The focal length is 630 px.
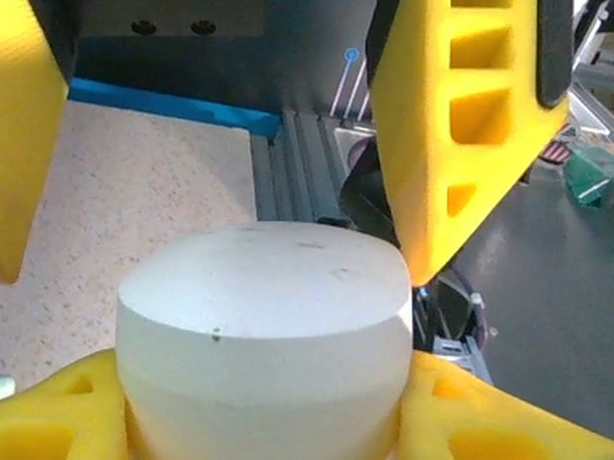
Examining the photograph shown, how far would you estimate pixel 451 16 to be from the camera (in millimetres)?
105

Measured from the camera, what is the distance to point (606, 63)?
48.22 inches

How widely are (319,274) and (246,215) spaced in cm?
50.2

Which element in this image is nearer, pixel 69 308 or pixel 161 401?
pixel 161 401

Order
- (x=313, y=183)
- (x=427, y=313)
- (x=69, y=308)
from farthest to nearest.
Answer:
(x=313, y=183) → (x=427, y=313) → (x=69, y=308)

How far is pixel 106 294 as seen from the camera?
1.525ft

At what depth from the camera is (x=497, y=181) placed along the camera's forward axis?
0.107 meters

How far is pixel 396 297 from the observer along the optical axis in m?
0.080

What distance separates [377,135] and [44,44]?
3.04 inches

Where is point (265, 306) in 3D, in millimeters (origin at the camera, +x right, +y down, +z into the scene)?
(-5, 9, 74)

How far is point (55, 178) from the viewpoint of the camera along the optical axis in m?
0.545

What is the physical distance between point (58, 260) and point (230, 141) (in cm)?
25.4

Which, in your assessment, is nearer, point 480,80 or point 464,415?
point 464,415

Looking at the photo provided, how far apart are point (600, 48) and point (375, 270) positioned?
52.84 inches

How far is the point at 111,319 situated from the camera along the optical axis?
0.449 metres

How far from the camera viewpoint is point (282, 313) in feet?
0.237

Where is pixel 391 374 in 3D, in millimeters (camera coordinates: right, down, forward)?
(10, 17, 75)

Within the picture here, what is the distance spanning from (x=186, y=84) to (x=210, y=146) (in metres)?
0.116

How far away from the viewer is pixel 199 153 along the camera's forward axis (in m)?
0.639

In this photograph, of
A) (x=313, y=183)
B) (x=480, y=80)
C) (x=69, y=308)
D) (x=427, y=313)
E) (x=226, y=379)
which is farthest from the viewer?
(x=313, y=183)

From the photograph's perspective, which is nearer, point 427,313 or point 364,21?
point 427,313

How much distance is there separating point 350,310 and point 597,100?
113.0 cm

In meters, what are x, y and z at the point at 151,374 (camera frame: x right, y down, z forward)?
(-0.018, 0.016, 0.071)
